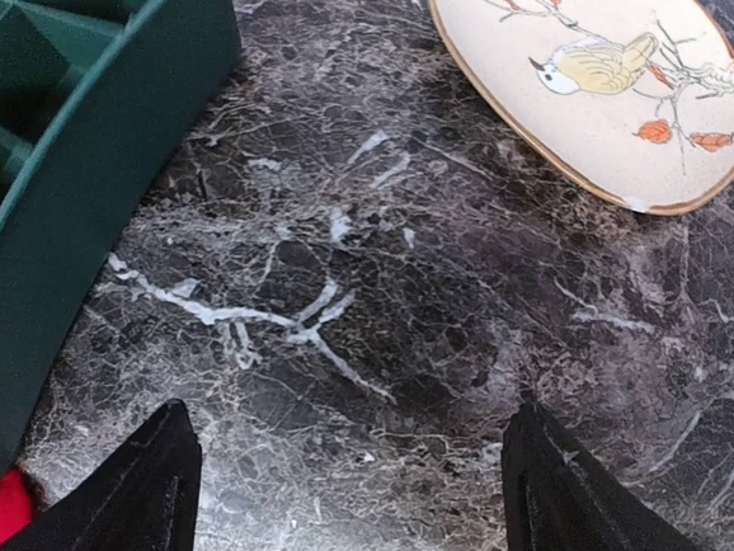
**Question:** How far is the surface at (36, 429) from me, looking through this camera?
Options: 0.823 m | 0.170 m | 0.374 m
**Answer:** 0.170 m

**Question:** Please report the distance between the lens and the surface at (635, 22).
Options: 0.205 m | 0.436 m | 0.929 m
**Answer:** 0.205 m

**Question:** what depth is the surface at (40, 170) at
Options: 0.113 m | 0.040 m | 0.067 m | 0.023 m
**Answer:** 0.113 m

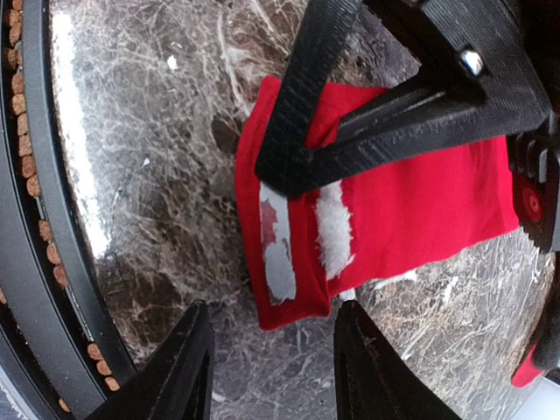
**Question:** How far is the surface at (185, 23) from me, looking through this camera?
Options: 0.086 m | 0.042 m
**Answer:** 0.086 m

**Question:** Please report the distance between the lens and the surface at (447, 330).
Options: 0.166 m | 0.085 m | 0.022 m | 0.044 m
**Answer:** 0.166 m

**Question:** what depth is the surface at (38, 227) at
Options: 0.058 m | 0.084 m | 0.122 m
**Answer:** 0.084 m

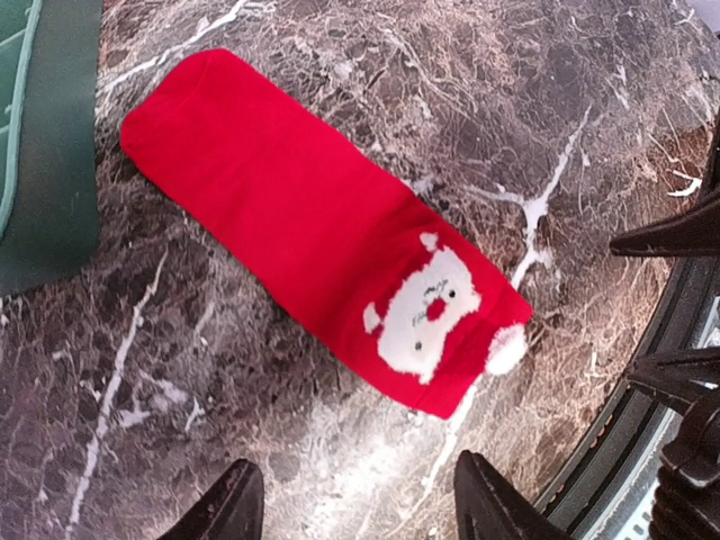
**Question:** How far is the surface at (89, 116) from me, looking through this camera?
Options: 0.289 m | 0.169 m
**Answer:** 0.169 m

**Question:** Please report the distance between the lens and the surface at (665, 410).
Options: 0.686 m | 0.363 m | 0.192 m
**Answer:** 0.192 m

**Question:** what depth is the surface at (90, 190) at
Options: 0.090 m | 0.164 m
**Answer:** 0.164 m

